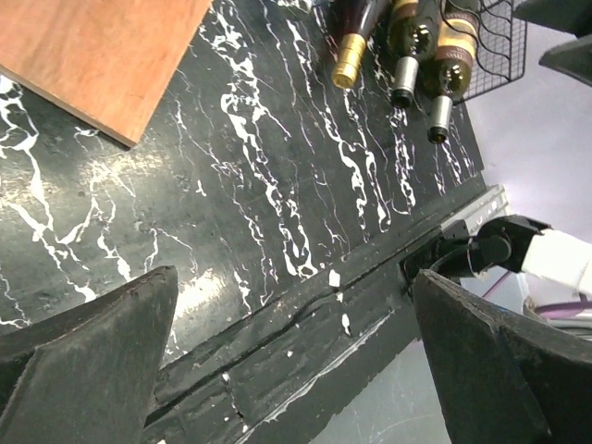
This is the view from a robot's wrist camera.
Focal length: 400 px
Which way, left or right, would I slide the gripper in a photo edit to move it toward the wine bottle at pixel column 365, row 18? Right
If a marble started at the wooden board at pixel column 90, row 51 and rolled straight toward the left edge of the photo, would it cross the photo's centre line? No
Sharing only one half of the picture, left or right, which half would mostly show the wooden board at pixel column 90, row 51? Left
